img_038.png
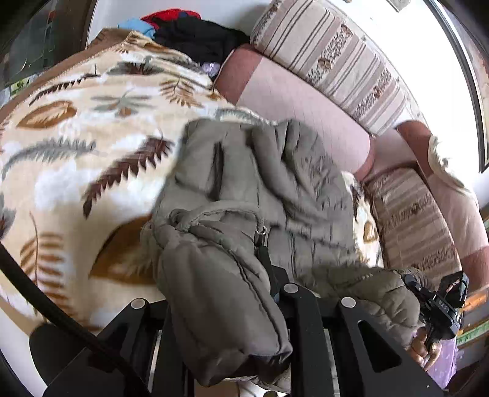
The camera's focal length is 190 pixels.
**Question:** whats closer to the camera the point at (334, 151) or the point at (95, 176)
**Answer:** point at (95, 176)

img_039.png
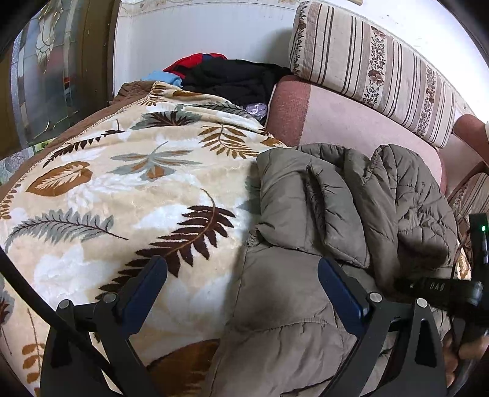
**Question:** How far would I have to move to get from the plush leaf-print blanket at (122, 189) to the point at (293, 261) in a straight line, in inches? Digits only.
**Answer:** 9.9

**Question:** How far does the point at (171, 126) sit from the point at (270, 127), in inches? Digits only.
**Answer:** 11.5

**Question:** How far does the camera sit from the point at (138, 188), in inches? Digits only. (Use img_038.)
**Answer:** 10.9

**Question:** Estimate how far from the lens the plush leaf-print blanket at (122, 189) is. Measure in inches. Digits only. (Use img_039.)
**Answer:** 9.4

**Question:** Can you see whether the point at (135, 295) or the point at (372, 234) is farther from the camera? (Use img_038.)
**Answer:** point at (372, 234)

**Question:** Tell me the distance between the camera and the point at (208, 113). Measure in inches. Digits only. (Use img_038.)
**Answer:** 18.4

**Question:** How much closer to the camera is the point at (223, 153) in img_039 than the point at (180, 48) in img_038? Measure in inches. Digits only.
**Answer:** 3.6

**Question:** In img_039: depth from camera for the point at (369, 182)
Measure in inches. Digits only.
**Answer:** 8.0

